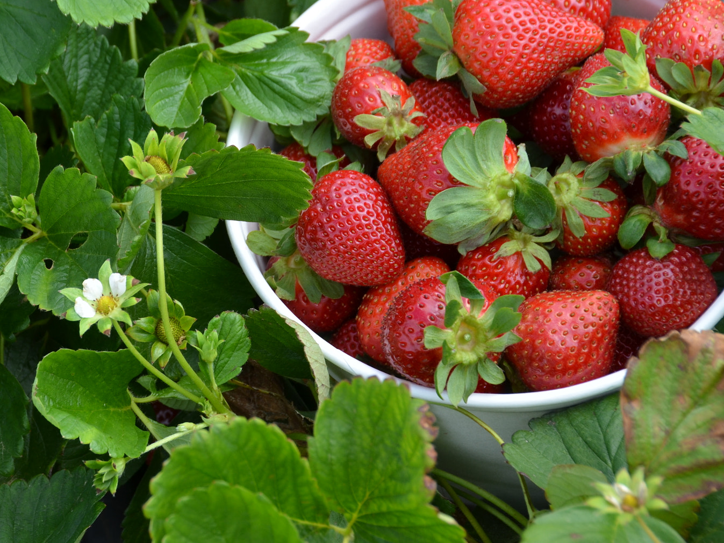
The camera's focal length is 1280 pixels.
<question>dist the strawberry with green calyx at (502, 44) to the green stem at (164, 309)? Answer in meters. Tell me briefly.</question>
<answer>Somewhere around 0.123m.</answer>
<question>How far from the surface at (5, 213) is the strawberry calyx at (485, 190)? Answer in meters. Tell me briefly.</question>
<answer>approx 0.133m</answer>
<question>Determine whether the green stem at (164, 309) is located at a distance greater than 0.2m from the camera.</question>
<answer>yes</answer>
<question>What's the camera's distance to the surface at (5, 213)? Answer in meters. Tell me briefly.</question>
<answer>Around 0.361m.</answer>
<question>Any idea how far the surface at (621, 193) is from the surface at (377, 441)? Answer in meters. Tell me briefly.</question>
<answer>roughly 0.110m</answer>
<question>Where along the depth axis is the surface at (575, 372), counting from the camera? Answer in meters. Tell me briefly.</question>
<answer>Approximately 0.331m.</answer>
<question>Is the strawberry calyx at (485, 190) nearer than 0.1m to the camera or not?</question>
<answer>no</answer>
